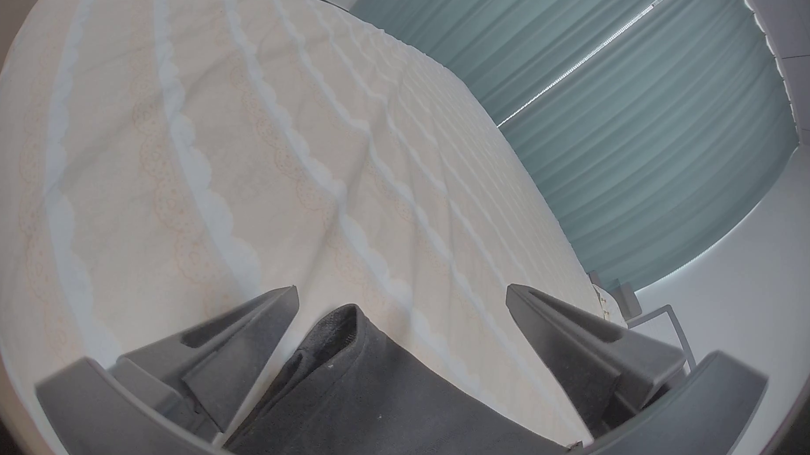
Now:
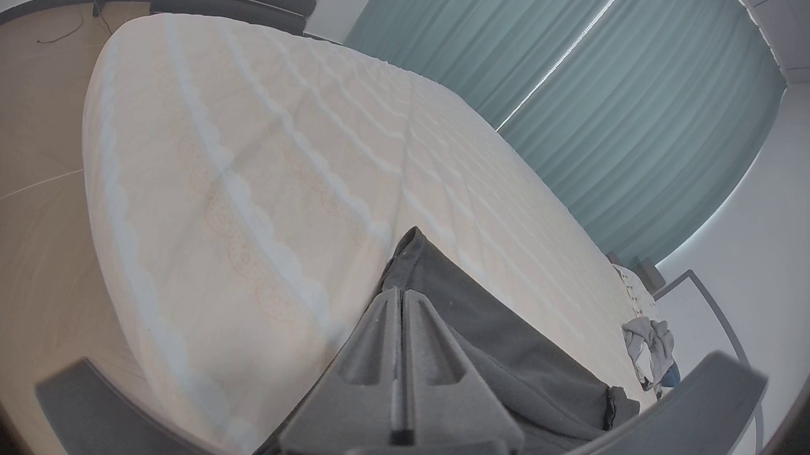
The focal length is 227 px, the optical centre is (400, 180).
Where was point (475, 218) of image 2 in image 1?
[452, 257]
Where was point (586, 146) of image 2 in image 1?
[588, 159]
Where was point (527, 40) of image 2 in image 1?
[546, 36]
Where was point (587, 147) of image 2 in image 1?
[589, 160]
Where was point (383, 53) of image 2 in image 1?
[391, 26]
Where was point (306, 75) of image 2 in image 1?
[248, 29]
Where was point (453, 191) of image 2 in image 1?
[428, 214]
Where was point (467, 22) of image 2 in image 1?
[485, 6]
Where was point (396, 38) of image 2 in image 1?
[407, 11]
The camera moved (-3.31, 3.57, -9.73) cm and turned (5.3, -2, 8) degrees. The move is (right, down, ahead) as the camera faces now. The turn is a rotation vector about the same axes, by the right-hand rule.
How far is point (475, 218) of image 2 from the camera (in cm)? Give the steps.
Same point in image 1: (452, 257)
Lens distortion: small
Corrected for the turn = (452, 257) rotated by (-5.3, 2, -8) degrees = (475, 273)
Shift in y = 273 - 218 = 55 px
Pixels from centre = 273 - 180 = 93 px
Depth = (focal length * move down - pixels from centre * move ahead) / shift = (227 * 3.57 - 93 * (-9.73)) / 55 = (810.39 - (-904.89)) / 55 = 1715.28 / 55 = 31.2 cm
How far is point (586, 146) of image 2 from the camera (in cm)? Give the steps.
Same point in image 1: (588, 159)
Lens distortion: too large to triangulate
Depth by eye: about 128.5 cm
